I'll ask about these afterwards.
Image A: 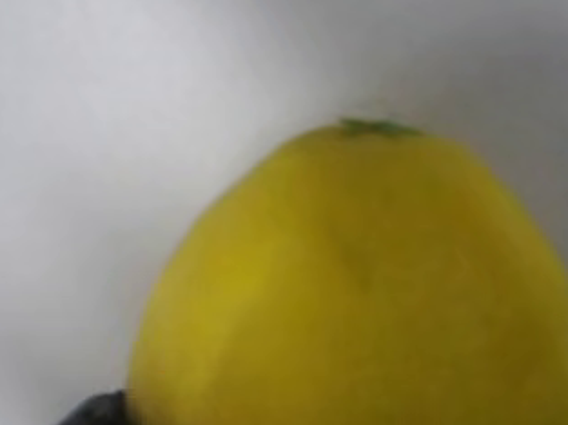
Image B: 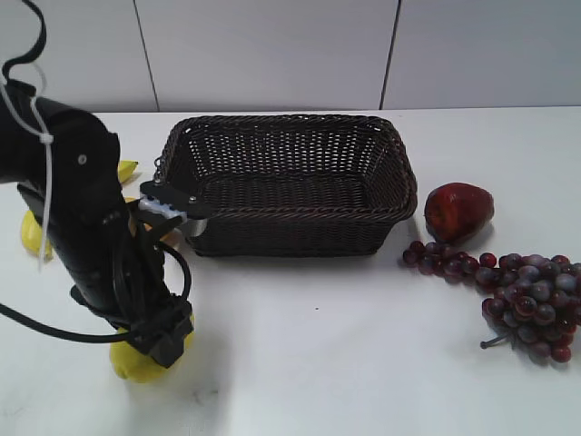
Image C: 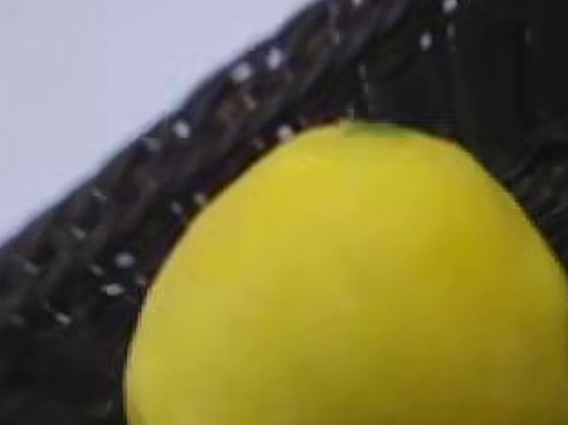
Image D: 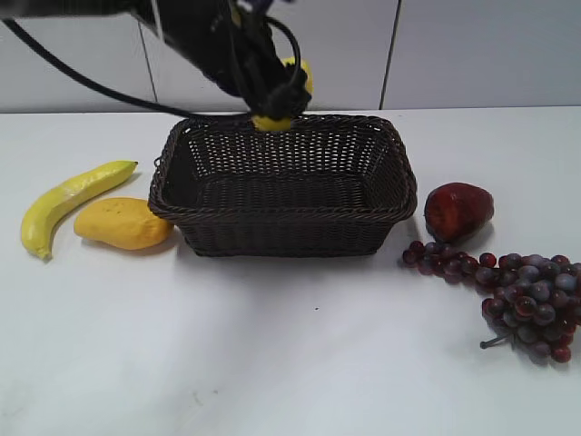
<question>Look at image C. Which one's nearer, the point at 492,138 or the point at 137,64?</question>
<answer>the point at 492,138</answer>
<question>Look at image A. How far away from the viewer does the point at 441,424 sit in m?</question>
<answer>0.091 metres</answer>
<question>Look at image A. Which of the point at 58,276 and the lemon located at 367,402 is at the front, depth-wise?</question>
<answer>the lemon located at 367,402</answer>
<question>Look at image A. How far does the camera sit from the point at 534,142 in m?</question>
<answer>0.132 metres</answer>
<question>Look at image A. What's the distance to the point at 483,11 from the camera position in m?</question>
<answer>0.127 metres</answer>
